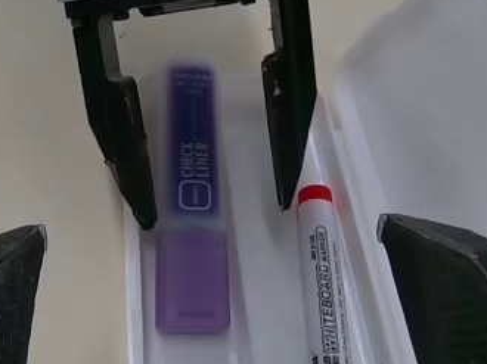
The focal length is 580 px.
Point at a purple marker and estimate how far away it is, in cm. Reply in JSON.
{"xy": [191, 298], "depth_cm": 20.6}
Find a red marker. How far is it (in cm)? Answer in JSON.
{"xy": [322, 274], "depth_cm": 21.2}
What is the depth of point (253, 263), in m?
0.219
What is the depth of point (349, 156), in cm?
24.8
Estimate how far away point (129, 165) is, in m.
0.208
